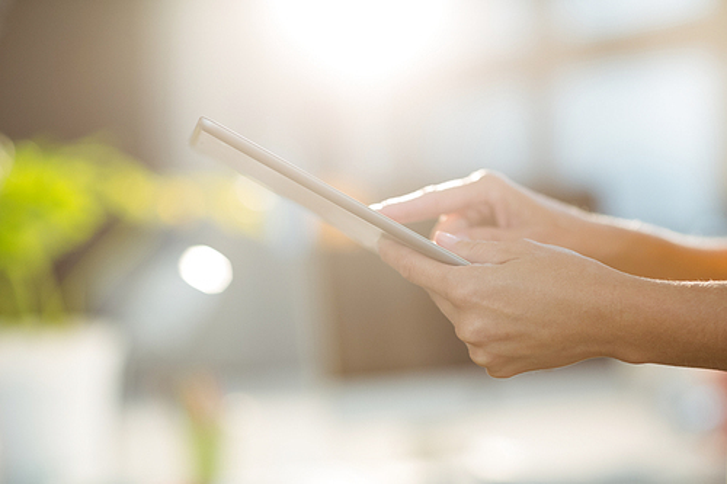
(1) How far into the scene is the digital tablet at [308, 191], counting from the camera?
Solution: Approx. 513 mm.
(2) From the digital tablet at [308, 191], how far is point [556, 342]?
Solution: Approx. 195 mm.
(3) What's the camera depth reading for point [662, 333]?
Solution: Approx. 525 mm.
(4) Estimate how far from the lens point [692, 295] is.
Solution: Approx. 525 mm.
(5) From where this photo was taken, how far away is point [657, 298]?
Solution: Approx. 524 mm.
